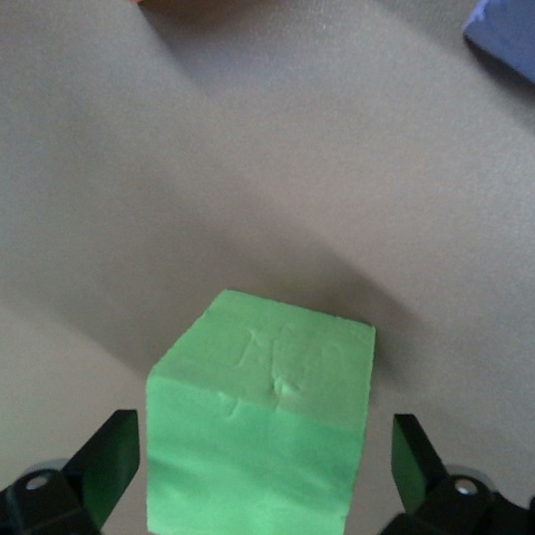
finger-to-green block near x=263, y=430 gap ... 0.057 meters.
